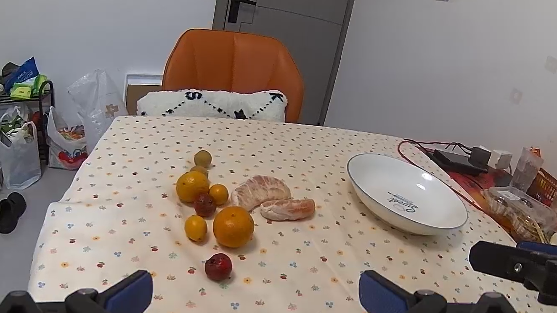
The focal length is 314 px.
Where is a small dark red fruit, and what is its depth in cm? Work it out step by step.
Location: (218, 266)
Edge pixels: (205, 272), (232, 263)
Apparent size = √((232 - 205)² + (272 - 263)²) = 28 px
Real size ≈ 2.6 cm
Distance = focal length · real size / apparent size = 314 · 2.6 / 28 = 29.2 cm
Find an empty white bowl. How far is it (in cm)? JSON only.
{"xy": [406, 193], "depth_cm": 48.9}
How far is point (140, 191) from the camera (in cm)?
37.3
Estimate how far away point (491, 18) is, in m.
0.820
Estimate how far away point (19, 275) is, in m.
0.997
